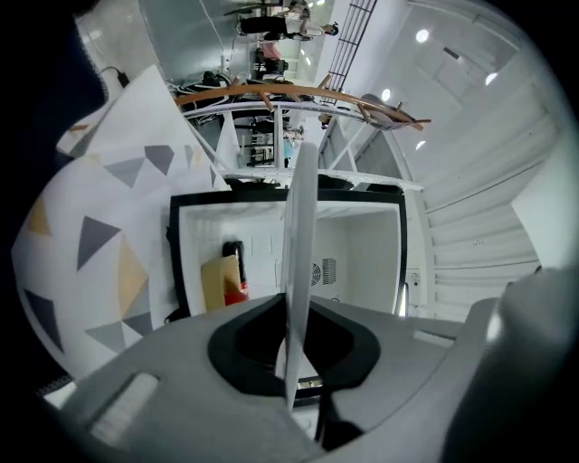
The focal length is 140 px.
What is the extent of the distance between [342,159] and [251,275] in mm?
897

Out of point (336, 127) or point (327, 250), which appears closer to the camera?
point (327, 250)

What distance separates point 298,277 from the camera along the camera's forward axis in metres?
0.077

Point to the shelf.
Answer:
(298, 227)

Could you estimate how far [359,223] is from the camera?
36.5 centimetres

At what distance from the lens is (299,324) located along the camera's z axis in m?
0.077

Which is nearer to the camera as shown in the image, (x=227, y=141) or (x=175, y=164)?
(x=175, y=164)

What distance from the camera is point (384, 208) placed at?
245 mm

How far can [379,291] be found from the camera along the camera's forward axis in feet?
0.925

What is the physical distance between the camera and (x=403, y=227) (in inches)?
9.45

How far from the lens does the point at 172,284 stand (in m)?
0.200

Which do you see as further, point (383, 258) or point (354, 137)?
point (354, 137)

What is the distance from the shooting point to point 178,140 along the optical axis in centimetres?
22.1

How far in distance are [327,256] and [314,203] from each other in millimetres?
391

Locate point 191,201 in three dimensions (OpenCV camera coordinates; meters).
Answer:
(-0.163, -0.047, 0.198)

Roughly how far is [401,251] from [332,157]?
1.045 meters

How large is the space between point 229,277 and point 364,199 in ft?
1.118

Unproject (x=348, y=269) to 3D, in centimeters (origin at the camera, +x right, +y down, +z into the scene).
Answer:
(20.0, 13.6, 42.7)
